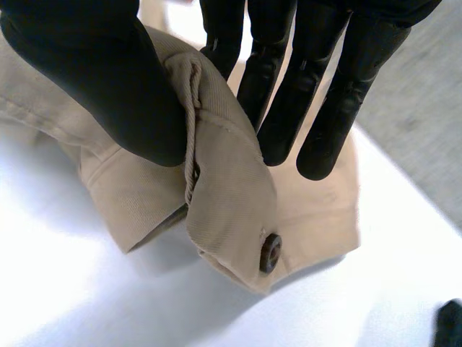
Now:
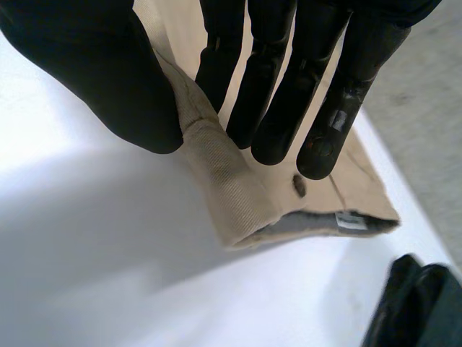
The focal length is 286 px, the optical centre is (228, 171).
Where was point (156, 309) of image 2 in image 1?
out of view
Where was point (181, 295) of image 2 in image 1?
out of view
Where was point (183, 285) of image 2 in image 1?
out of view
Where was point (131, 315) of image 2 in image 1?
out of view
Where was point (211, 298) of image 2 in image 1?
out of view
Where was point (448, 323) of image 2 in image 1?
out of view
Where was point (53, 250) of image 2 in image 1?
out of view
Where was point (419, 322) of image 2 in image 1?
out of view
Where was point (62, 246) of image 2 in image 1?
out of view
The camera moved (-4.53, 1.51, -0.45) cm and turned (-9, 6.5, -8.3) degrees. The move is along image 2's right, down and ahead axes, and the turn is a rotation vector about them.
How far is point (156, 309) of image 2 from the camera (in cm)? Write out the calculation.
In image 1: out of view, so can't triangulate
Estimated depth ≈ 17.1 cm
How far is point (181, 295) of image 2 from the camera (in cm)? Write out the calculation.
In image 1: out of view, so can't triangulate
Estimated depth ≈ 18.4 cm
